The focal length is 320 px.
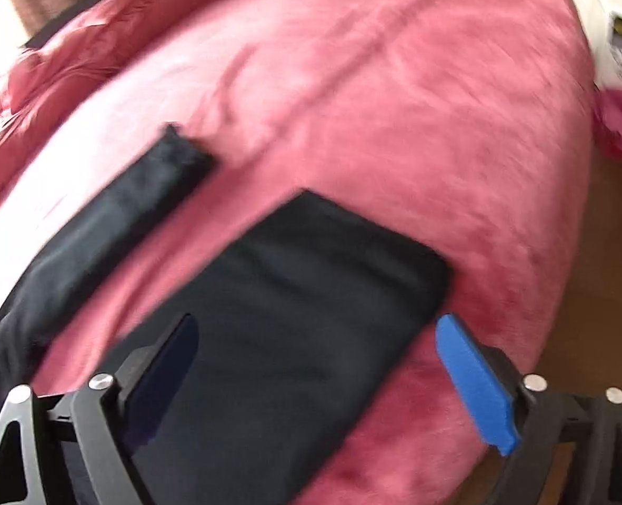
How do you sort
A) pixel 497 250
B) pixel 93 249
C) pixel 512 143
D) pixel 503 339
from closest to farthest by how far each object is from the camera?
pixel 503 339
pixel 497 250
pixel 512 143
pixel 93 249

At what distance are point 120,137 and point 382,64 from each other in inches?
16.17

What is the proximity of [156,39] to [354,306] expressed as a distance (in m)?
1.23

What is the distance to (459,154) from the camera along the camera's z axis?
23.4cm

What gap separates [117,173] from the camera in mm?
352

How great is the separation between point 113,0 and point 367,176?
1.32 metres

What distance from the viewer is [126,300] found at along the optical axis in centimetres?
24.4

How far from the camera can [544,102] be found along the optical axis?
0.24 metres

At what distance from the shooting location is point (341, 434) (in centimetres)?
15.6

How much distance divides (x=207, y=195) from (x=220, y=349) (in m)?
0.15

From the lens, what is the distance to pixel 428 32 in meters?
0.35

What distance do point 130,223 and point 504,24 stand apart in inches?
22.39

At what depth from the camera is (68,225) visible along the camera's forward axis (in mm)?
331

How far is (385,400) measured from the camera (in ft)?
0.53

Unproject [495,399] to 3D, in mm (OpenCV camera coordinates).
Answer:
(47, 39, 68)

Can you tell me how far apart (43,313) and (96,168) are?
0.815 feet

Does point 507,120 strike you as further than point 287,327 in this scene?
Yes

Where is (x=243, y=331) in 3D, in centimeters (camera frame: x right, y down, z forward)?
(-4.3, 5.1, 20.1)

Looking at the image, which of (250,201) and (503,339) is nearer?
(503,339)

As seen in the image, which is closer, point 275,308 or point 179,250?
point 275,308

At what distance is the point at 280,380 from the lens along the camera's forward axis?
179 mm

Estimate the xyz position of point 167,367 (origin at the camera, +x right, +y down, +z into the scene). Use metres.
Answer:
(-0.043, 0.035, 0.087)

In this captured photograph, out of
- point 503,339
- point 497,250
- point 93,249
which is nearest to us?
point 503,339
